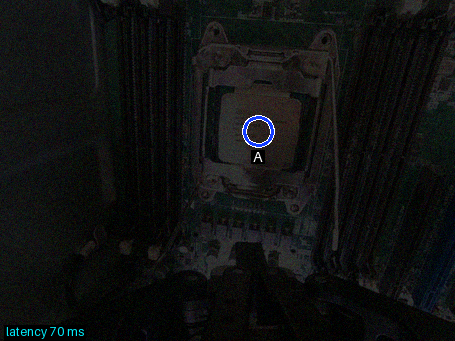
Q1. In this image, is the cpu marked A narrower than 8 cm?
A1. Yes

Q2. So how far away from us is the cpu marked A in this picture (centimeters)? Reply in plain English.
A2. Its depth is about 15.3 cm.

